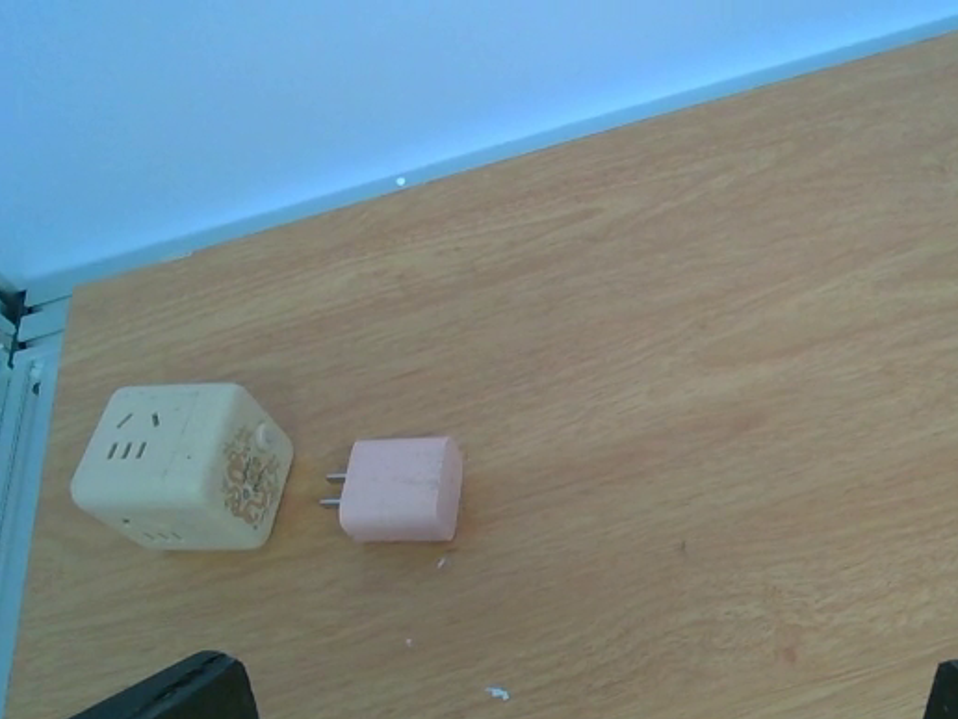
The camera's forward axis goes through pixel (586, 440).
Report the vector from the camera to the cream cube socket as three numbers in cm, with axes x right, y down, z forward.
(-15.5, 1.0, 27.7)
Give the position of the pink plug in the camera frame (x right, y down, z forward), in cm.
(-7.4, 2.1, 29.4)
